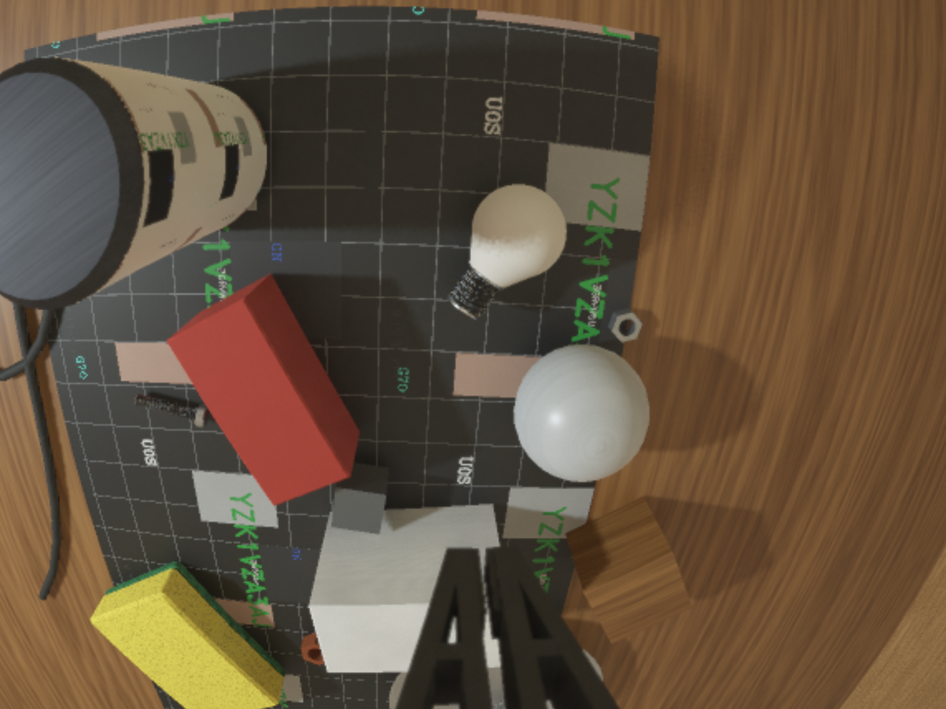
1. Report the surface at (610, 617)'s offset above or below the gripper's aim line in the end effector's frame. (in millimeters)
148 down
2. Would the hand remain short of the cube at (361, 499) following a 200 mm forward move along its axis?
No
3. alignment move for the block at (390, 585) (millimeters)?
24 to the left, 111 down
